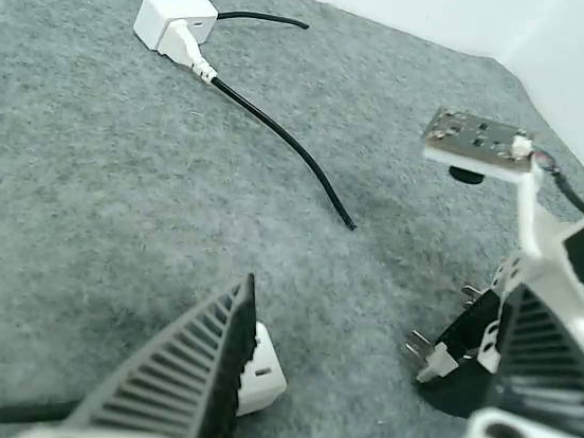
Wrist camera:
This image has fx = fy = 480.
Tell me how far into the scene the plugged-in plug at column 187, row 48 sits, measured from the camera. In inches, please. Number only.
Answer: 11.4
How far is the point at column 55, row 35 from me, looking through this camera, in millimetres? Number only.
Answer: 267
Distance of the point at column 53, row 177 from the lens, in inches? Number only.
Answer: 8.3
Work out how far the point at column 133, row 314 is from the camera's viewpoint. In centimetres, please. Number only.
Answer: 19.1
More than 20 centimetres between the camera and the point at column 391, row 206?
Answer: yes
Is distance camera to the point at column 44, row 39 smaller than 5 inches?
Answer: no
